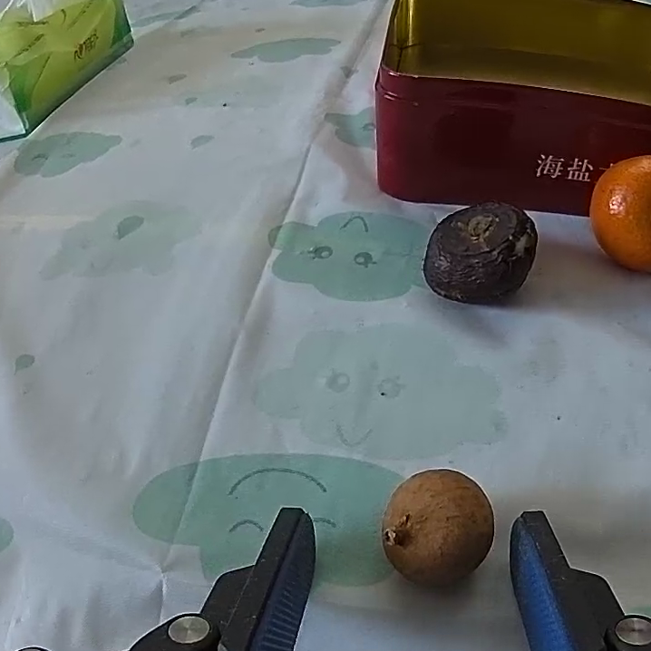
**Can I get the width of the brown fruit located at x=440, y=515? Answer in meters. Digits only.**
0.023

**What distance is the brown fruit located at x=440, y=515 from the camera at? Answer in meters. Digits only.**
0.109

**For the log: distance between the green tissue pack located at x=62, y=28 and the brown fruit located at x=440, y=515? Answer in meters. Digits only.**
0.376

